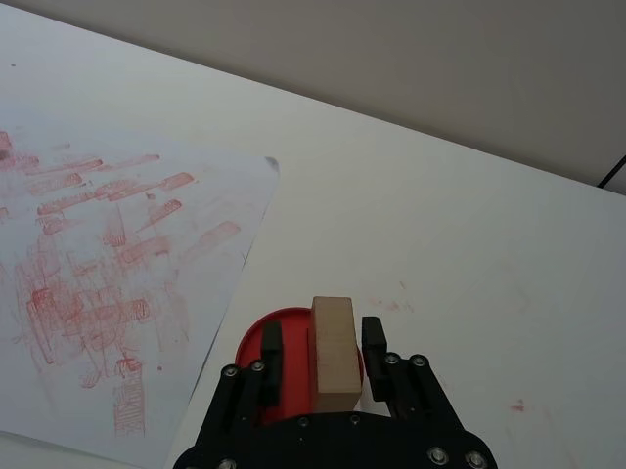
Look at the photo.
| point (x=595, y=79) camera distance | 0.27 m |
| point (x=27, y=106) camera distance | 0.27 m |
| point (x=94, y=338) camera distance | 0.19 m |
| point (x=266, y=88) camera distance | 0.32 m |
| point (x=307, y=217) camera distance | 0.25 m |
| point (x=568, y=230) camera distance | 0.27 m |
